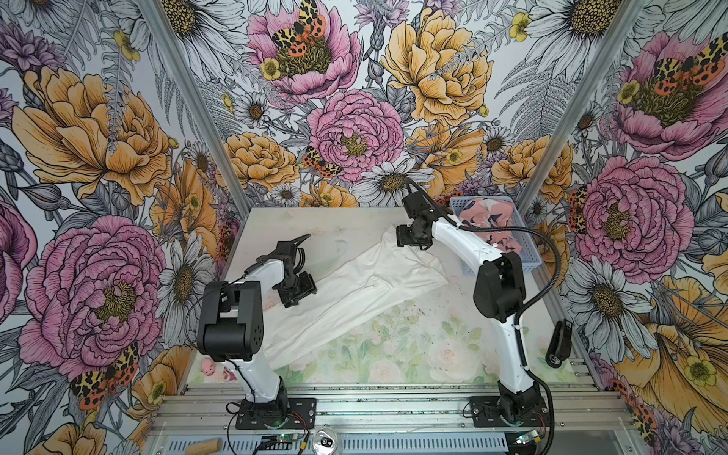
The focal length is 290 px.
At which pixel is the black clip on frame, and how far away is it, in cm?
(558, 350), 81.5 cm
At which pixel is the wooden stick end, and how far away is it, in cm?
(214, 443), 69.2 cm
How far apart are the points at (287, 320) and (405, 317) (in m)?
0.38
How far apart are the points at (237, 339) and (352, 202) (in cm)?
84.8
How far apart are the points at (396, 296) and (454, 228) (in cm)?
38.3
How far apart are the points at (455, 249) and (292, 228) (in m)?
0.72
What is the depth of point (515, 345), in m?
0.62
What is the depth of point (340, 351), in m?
0.86
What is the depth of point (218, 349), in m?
0.49
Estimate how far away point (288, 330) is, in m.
0.90
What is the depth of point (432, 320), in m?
0.93
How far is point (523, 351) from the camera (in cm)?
63.6
